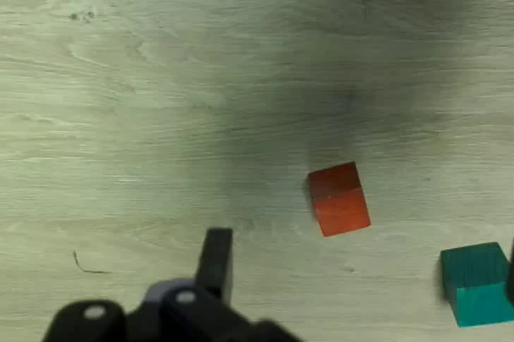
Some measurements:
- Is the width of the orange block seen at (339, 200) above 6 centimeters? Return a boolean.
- false
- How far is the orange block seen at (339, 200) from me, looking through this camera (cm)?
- 41.4 centimeters
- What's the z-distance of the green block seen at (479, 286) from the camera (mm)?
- 433 millimeters
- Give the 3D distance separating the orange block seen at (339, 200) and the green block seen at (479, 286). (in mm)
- 140 millimeters
